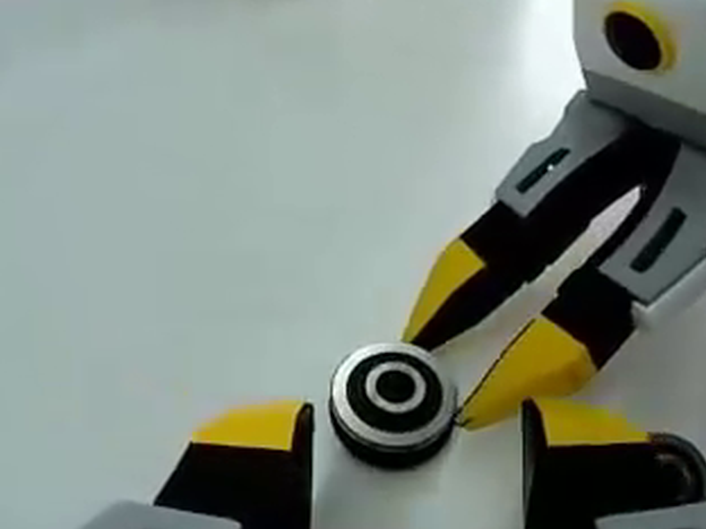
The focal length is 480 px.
How far is the surface at (691,111) located from the wheel at (392,403)?
about 13.6 centimeters
How far off is the wheel at (392,403) from whoever took this picture?
about 15.1 centimeters
need distance the surface at (107,464) to the surface at (102,118)
about 25.1 centimeters
Distance of the surface at (107,464) from the lens?
about 14.7 centimeters
depth from camera for the surface at (102,118)
about 30.5 centimeters
How far away does the surface at (279,360) sit from the point where this was shot?
about 18.4 centimeters
Camera distance of the surface at (668,437)?
about 13.6 centimeters
Pick the nearer of the surface at (691,111) and the surface at (374,161).
the surface at (691,111)
